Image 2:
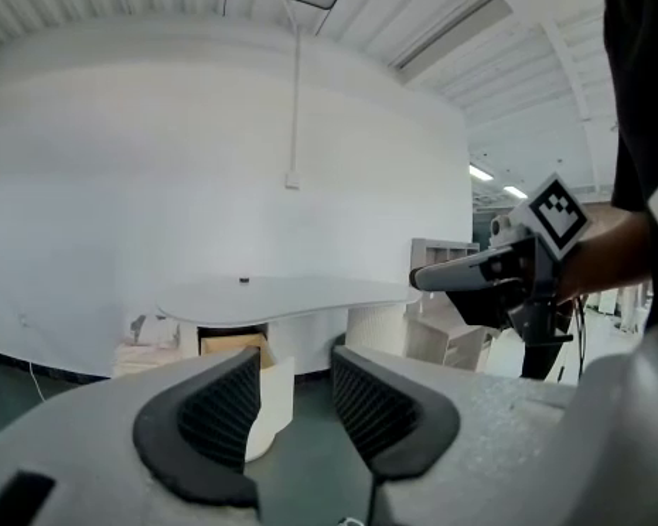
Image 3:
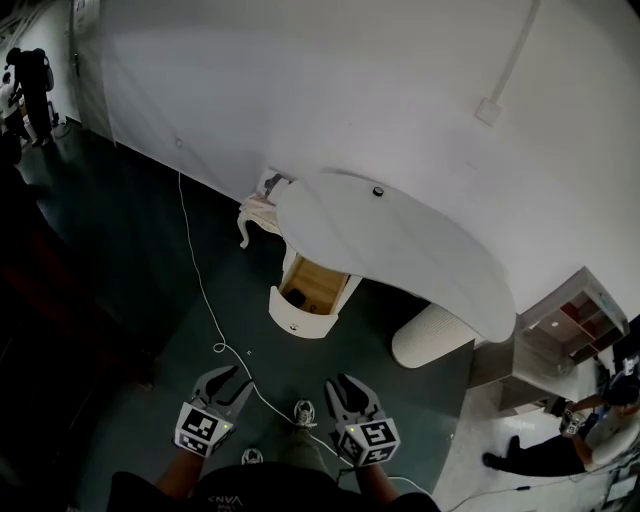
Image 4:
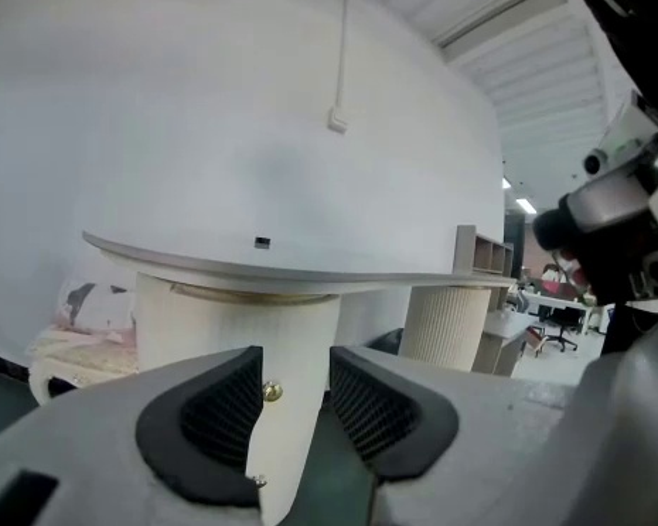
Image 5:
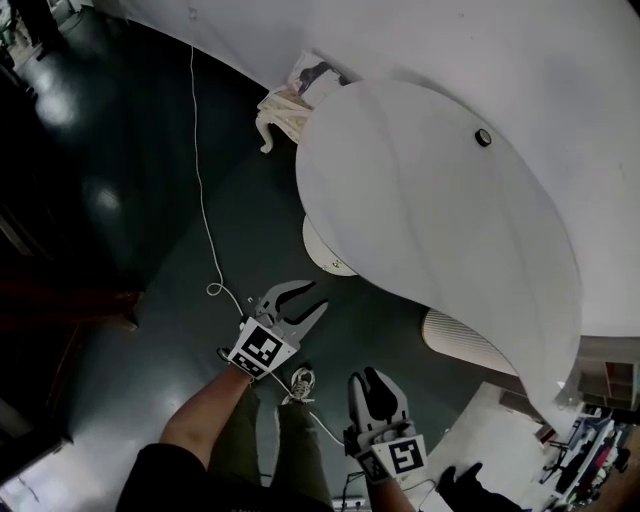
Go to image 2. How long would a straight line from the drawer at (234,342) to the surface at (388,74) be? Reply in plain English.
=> Around 2.30 metres, point to point.
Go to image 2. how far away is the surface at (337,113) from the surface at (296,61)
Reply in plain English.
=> I get 0.49 metres.
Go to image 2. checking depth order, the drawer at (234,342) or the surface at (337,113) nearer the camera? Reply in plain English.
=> The drawer at (234,342) is closer to the camera.
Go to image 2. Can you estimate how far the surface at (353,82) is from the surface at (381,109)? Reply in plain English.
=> It's about 0.31 metres.
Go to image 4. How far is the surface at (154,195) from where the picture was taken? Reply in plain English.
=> 0.54 metres, roughly.
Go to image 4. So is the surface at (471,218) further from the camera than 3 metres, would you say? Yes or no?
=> No.
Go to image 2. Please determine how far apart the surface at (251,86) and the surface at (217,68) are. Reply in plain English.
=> Straight line: 0.26 metres.
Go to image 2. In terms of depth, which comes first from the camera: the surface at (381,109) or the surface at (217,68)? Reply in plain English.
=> I'd say the surface at (217,68).
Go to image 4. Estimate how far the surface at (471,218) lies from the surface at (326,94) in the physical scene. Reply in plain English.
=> My estimate is 1.35 metres.
